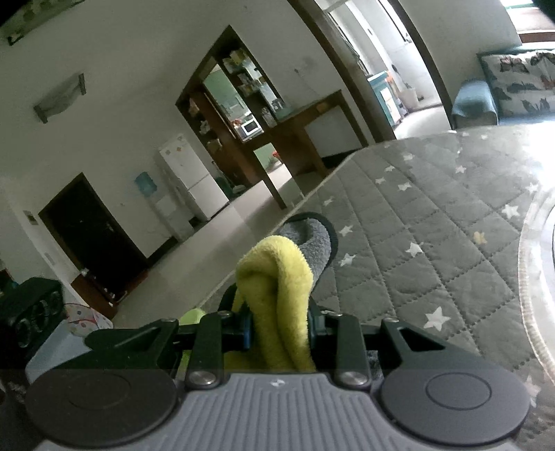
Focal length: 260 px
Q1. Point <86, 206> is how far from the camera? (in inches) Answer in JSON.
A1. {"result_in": 127.2}

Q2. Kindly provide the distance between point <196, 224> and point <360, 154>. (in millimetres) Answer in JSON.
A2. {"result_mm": 3621}

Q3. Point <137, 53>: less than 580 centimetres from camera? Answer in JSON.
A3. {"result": true}

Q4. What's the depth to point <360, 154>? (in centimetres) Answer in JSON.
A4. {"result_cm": 58.5}

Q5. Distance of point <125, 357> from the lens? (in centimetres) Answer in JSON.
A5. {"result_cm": 5.9}

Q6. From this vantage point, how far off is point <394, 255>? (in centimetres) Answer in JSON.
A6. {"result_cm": 26.1}

